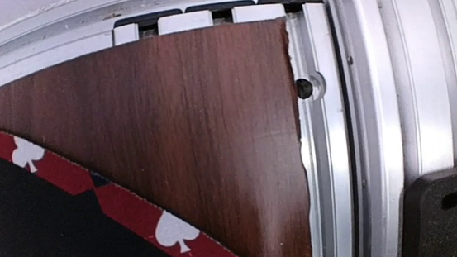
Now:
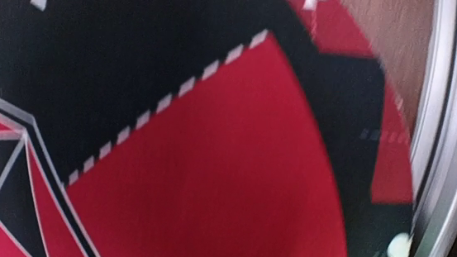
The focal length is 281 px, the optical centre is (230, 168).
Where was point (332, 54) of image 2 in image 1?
out of view
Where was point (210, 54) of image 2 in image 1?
out of view
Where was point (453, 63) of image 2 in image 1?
[352, 178]
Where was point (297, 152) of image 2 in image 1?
out of view
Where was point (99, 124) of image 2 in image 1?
out of view
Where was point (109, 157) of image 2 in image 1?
out of view
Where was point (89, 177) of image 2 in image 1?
out of view
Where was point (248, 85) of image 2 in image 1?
out of view
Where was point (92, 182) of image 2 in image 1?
out of view
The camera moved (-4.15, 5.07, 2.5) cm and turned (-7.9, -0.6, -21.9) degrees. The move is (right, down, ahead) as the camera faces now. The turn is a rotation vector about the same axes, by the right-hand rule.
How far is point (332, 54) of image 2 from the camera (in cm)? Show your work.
Same point in image 1: out of view, so can't triangulate
Estimated depth ≈ 6.8 cm
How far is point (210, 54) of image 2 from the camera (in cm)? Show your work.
Same point in image 1: out of view, so can't triangulate
Estimated depth ≈ 6.9 cm
